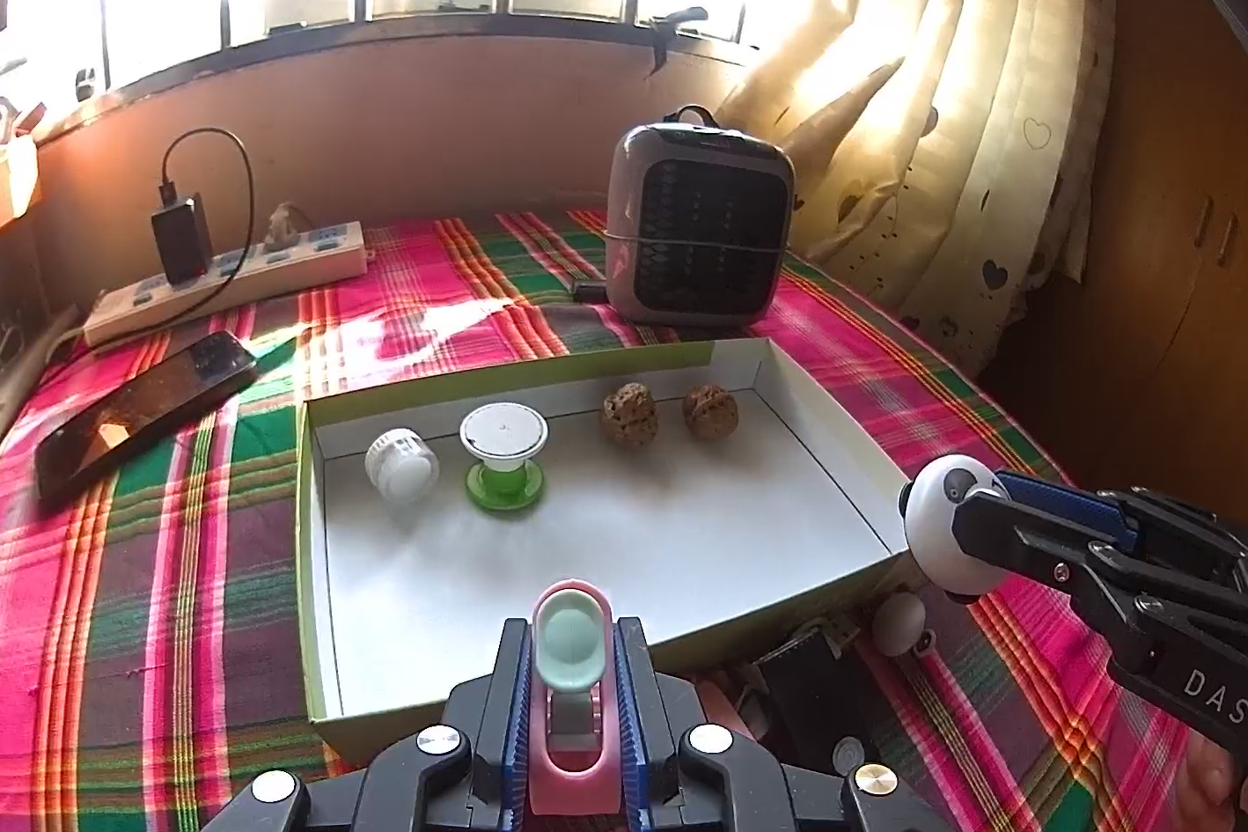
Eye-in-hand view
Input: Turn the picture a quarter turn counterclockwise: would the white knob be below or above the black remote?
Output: Below.
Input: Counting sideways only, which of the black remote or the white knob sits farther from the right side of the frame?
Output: The white knob.
